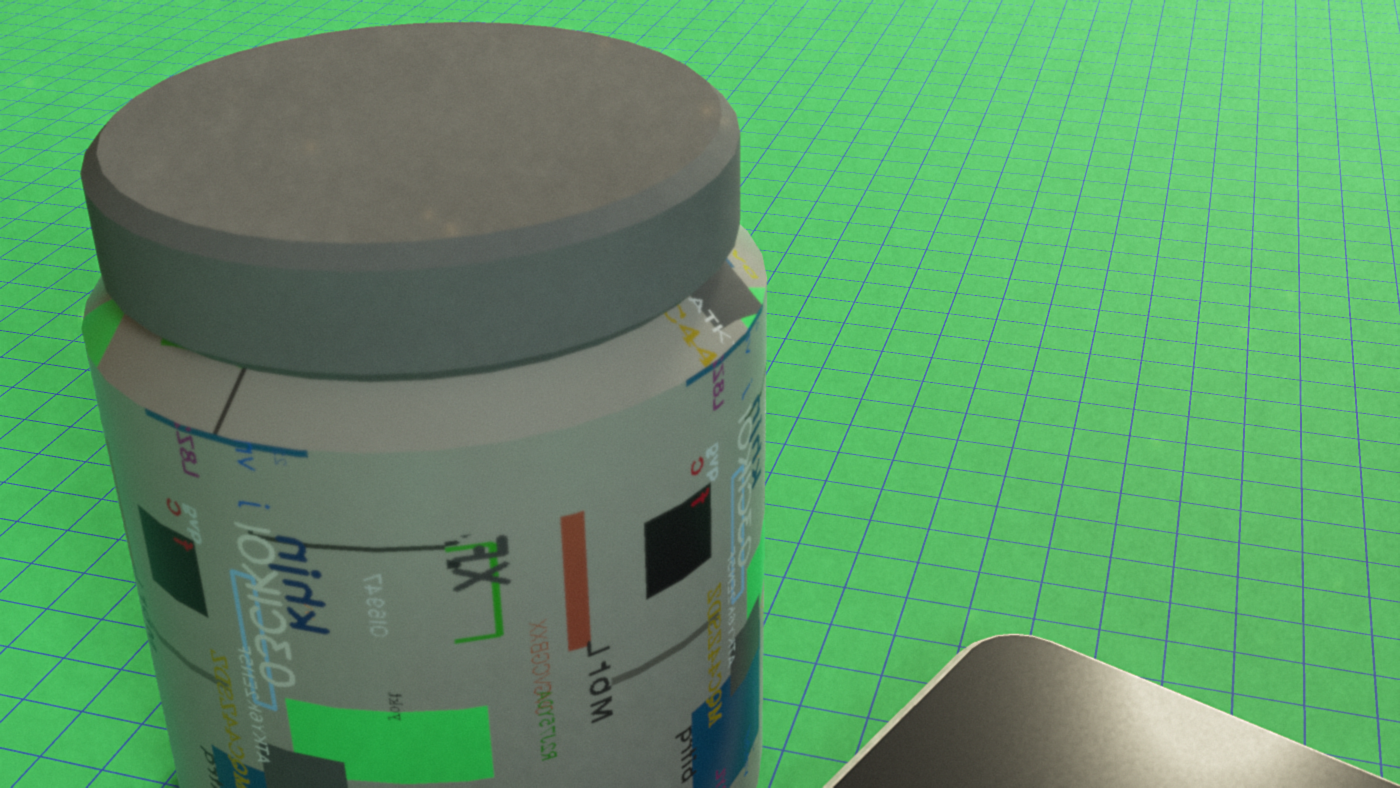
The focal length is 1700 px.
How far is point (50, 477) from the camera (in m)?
0.308
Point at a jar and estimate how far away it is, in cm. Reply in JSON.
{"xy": [438, 411], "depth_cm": 16.7}
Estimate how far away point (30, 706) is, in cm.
25.3
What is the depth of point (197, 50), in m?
0.518
